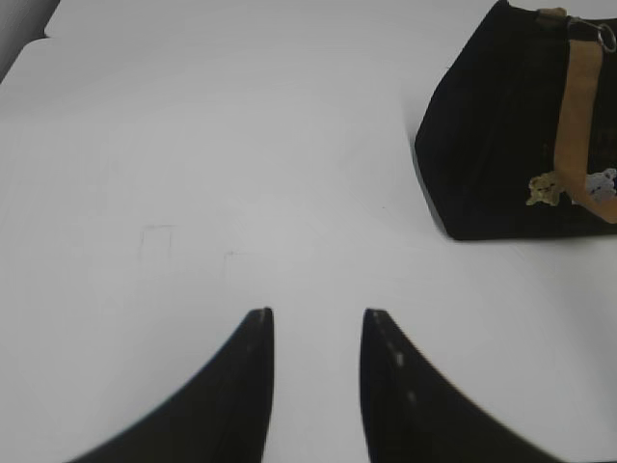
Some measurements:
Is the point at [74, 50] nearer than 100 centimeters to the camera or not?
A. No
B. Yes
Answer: B
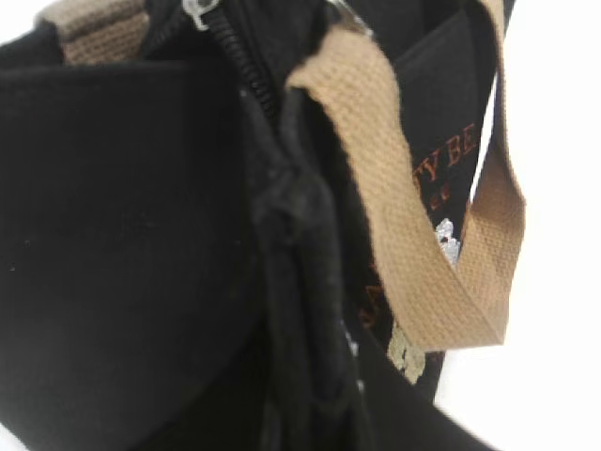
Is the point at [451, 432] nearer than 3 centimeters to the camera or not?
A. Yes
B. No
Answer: B
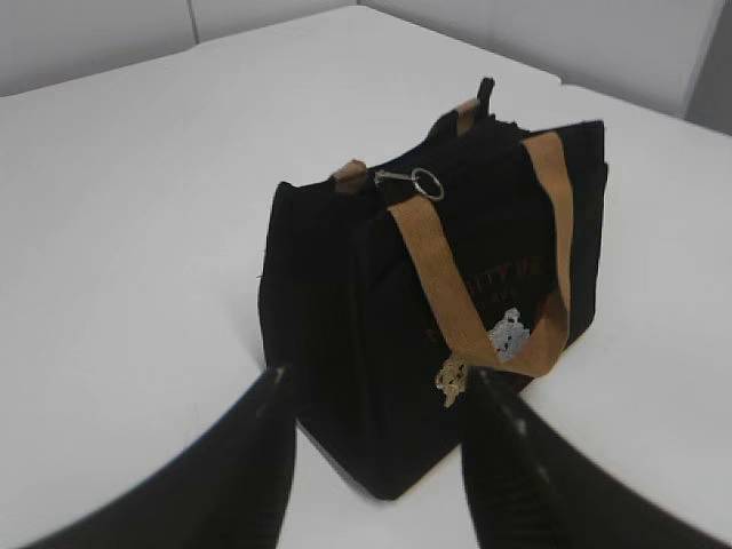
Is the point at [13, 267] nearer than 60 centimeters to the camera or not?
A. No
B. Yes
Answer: B
